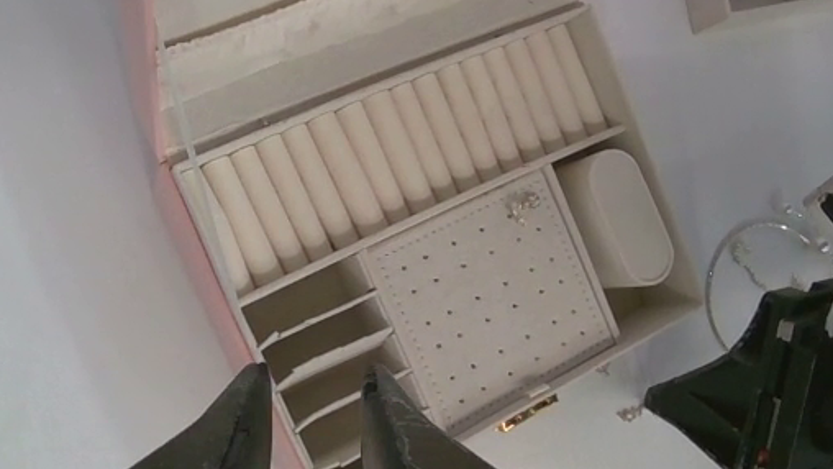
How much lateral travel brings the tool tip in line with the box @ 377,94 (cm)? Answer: Right 2.9 centimeters
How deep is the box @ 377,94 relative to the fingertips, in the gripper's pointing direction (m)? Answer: 0.201 meters
